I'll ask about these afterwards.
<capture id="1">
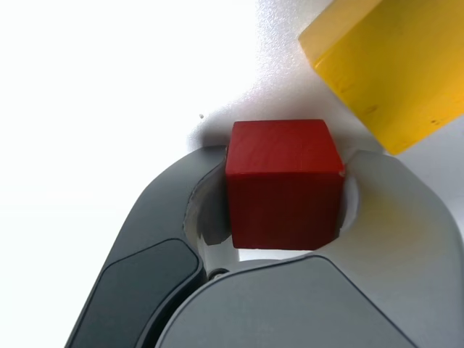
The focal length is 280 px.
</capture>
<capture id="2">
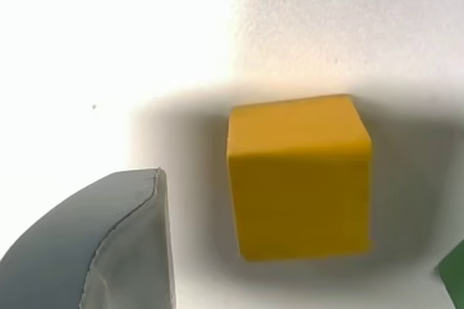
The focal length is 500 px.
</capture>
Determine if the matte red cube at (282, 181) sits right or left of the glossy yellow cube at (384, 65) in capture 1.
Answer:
left
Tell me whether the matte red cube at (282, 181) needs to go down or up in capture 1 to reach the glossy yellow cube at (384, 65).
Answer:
up
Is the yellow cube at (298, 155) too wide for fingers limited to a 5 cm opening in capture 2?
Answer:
no
